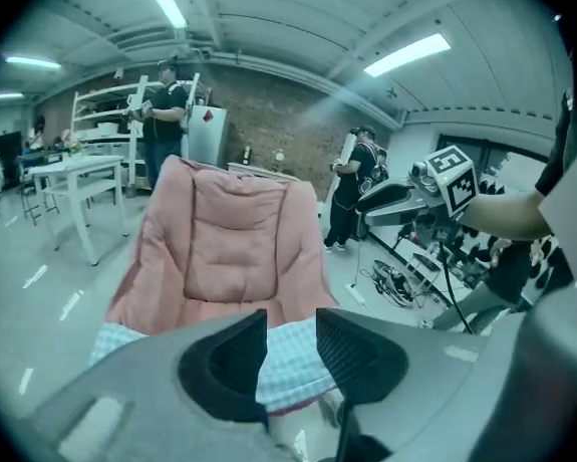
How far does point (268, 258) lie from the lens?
22.37 inches

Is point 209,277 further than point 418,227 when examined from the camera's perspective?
Yes

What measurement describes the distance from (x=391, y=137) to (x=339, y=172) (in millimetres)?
2560

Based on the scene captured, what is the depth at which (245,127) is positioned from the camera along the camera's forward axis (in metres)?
2.397

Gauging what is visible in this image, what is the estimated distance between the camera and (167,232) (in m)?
0.404

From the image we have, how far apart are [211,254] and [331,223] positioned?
5.042 ft

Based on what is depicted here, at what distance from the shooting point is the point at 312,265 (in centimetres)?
47.5

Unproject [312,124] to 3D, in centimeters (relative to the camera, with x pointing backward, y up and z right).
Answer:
(-254.8, 204.7, 45.4)

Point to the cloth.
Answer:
(288, 370)

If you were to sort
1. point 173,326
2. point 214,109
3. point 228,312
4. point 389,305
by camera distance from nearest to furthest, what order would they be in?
point 173,326
point 228,312
point 389,305
point 214,109

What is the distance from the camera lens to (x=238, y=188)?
1.768 ft

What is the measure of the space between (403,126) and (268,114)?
9.399ft

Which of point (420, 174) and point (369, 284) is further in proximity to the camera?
point (369, 284)

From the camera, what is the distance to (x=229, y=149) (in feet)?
8.254

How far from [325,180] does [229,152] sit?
78.31 inches

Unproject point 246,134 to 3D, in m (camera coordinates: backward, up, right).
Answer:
(-2.458, 1.770, -0.766)

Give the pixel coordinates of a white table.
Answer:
(81, 173)

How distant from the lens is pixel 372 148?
141.2cm

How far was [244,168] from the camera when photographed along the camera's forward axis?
2255 millimetres
